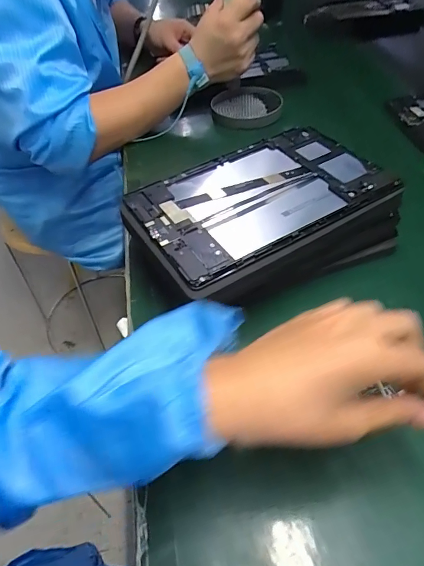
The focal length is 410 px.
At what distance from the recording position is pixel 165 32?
2.565 ft

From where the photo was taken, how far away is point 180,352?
260mm

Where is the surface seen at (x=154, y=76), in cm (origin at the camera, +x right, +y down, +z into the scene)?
(-8.4, -30.0, 59.4)

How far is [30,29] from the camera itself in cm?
53.4

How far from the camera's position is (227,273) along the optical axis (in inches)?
13.45

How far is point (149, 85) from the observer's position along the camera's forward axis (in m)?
0.594

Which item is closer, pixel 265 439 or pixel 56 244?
pixel 265 439

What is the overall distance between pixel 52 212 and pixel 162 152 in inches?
10.69

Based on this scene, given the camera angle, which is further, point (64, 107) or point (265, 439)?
point (64, 107)

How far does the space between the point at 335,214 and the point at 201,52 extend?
15.44 inches

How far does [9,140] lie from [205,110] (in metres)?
0.309

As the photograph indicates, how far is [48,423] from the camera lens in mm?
246

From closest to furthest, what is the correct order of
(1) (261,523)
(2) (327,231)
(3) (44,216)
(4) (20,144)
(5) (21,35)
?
(1) (261,523) < (2) (327,231) < (5) (21,35) < (4) (20,144) < (3) (44,216)

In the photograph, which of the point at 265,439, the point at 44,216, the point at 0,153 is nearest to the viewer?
the point at 265,439

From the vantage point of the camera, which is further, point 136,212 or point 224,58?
point 224,58

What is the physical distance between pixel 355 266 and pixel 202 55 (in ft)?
1.354

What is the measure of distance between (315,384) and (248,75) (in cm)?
63.7

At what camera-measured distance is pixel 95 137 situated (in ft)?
1.921

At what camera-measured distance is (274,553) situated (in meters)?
0.260

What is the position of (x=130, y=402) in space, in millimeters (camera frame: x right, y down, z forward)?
(-47, 68, 233)

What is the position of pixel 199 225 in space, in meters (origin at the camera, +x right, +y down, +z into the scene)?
(-0.011, -0.053, 0.377)

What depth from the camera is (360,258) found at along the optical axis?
0.424 meters

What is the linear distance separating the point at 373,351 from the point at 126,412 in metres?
0.141
